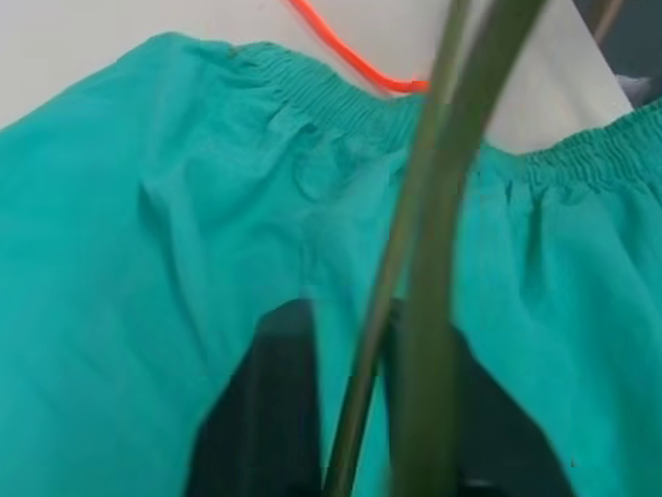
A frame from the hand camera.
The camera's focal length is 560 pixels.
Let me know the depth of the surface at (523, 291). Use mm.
The depth is 213 millimeters.
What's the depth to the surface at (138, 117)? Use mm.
Its depth is about 227 millimeters.
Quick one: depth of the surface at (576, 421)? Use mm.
188 millimeters, roughly.
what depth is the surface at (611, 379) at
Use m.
Looks like 0.194 meters.
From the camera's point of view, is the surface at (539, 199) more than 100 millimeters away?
Yes
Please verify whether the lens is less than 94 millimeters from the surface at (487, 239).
No
